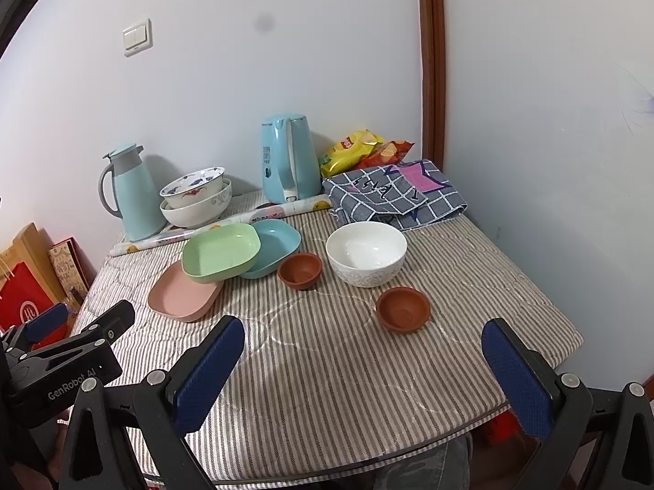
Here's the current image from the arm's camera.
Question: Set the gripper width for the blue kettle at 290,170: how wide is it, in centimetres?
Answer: Approximately 12.5 cm.

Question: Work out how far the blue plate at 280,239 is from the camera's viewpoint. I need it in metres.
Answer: 0.525 m.

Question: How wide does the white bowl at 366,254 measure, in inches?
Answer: I'd put it at 4.6 in.

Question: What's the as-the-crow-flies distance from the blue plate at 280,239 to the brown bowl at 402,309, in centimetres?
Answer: They're about 27.7 cm apart.

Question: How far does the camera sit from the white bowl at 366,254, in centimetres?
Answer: Roughly 46.3 cm from the viewpoint.

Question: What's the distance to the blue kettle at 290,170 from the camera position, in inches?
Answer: Maybe 21.7 in.

